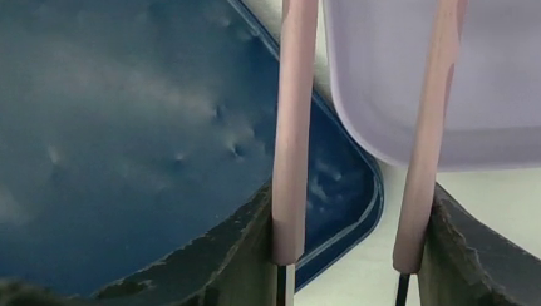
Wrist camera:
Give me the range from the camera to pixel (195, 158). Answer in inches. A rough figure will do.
Pixel (195, 158) sits about 8in away.
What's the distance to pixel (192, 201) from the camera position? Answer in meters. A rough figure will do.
About 0.22m.
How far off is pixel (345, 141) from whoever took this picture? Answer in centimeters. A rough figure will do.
Close to 20cm.
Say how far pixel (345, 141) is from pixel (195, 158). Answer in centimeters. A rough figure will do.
I get 6cm.
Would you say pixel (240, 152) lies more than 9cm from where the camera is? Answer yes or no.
yes
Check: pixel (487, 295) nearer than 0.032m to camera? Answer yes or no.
no
